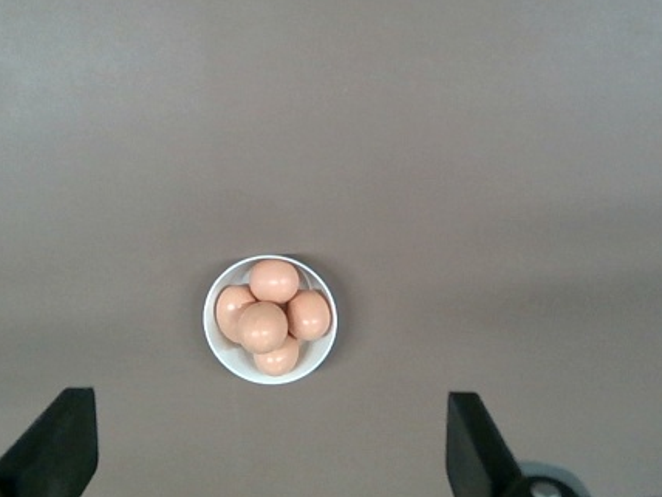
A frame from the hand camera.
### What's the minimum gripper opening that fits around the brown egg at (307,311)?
4 cm wide.

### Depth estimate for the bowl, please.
Estimated at 54 cm.

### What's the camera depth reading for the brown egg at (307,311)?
Close to 52 cm.

